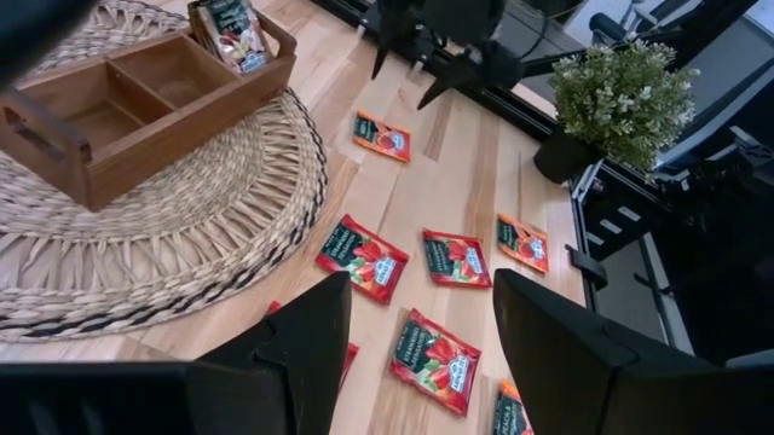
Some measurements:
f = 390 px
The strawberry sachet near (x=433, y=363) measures 76 millimetres across.
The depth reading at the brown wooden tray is 316 millimetres.
